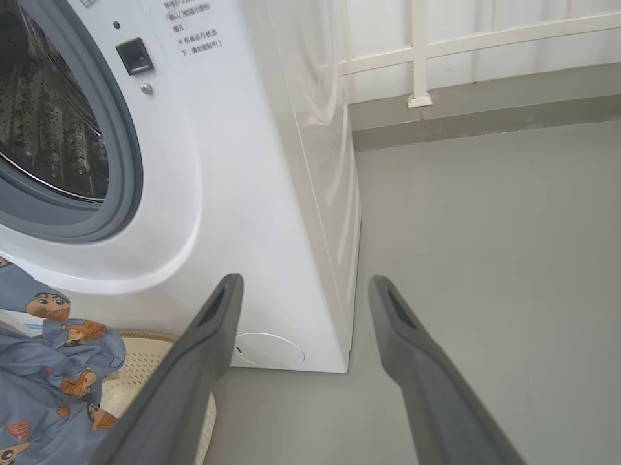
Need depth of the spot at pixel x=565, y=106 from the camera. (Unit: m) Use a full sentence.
The distance from the camera to the spot at pixel x=565, y=106 is 0.785 meters.

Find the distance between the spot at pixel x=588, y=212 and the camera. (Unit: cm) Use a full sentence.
Relative to the camera, the spot at pixel x=588, y=212 sits at a depth of 59.0 centimeters.

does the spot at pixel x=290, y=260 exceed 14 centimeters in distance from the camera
yes

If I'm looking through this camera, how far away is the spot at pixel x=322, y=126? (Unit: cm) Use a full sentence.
The camera sees the spot at pixel x=322, y=126 at a depth of 35.1 centimeters.

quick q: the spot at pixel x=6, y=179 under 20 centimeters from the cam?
no

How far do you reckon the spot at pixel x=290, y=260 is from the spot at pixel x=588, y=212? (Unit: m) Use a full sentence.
Between the spot at pixel x=290, y=260 and the spot at pixel x=588, y=212, the distance is 0.609 meters.

